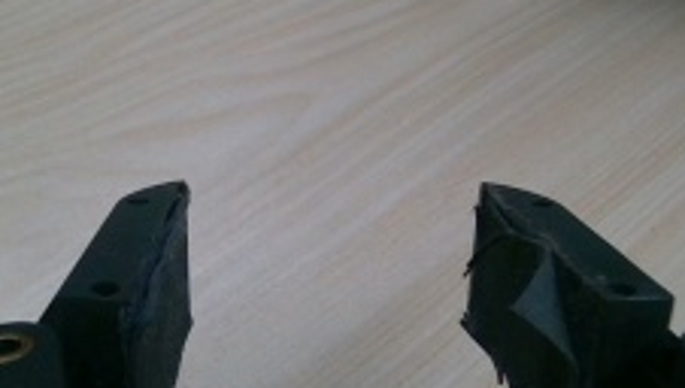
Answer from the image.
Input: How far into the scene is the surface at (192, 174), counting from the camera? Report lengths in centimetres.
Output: 19.5
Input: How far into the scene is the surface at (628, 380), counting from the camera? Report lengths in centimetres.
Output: 7.8
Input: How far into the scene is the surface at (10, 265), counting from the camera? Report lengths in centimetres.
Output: 16.5
